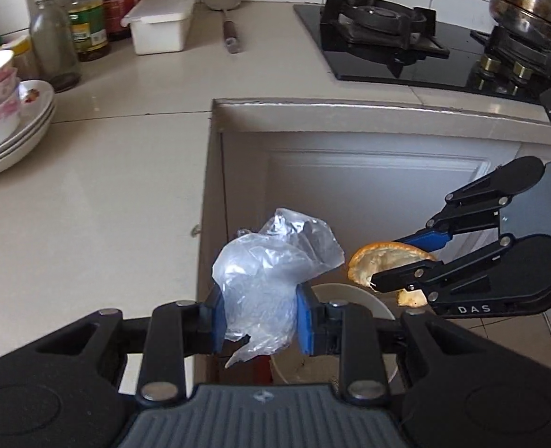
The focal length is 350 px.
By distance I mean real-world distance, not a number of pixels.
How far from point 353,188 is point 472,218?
0.431 m

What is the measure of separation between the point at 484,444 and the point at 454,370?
0.071 feet

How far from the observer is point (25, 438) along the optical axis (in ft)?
0.132

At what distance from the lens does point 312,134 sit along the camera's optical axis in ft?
1.795

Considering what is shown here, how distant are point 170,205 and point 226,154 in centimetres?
28.1

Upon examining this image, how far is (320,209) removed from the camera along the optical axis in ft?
2.248

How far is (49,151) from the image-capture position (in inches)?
13.78

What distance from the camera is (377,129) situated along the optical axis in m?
0.494

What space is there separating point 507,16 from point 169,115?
2.750 feet

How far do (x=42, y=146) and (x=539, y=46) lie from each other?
3.426ft

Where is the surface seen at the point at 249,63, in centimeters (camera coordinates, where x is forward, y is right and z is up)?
(51.2, -3.9, 25.1)

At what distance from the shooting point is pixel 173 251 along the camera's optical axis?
27.3 cm

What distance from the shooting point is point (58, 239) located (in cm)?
27.1

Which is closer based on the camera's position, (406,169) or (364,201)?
(406,169)

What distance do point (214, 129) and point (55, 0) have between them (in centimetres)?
32.6

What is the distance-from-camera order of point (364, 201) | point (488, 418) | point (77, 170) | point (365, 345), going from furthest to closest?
point (364, 201)
point (77, 170)
point (365, 345)
point (488, 418)

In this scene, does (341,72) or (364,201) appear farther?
(364,201)

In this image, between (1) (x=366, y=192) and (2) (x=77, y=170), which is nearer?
(2) (x=77, y=170)

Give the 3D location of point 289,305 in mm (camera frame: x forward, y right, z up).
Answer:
(135, 5, -32)

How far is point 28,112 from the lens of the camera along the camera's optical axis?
13.99 inches

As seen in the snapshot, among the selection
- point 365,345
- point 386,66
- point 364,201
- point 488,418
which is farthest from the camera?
point 364,201

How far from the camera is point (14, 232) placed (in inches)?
10.65

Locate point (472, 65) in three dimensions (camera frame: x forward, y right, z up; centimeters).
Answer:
(59.5, 41.2, 31.9)
